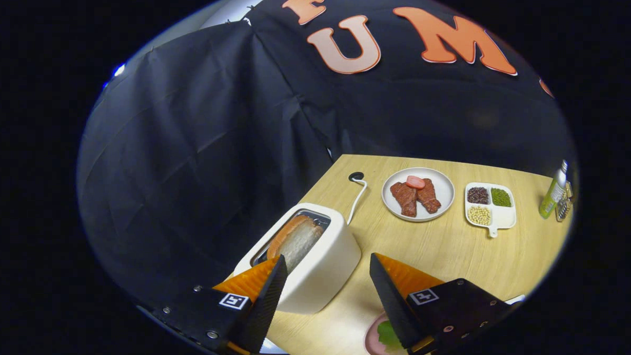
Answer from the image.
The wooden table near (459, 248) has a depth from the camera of 241 mm.
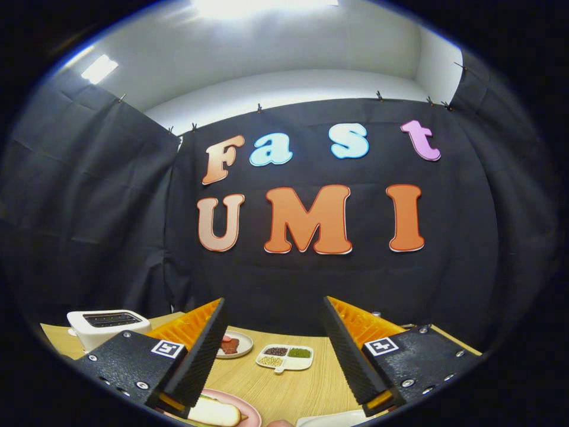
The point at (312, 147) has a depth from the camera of 906 mm.
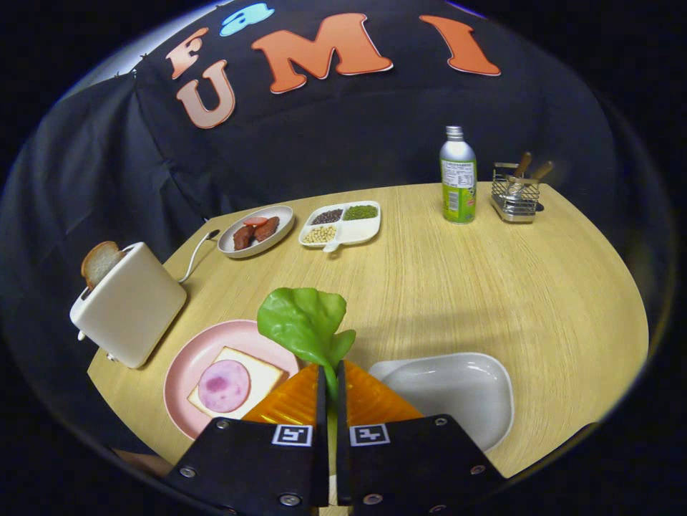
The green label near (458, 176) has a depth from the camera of 315 mm.
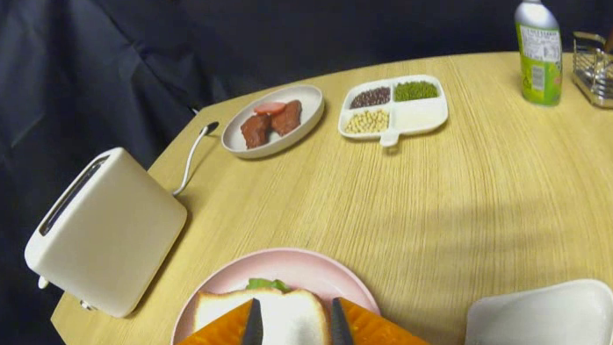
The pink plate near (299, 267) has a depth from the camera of 265 mm.
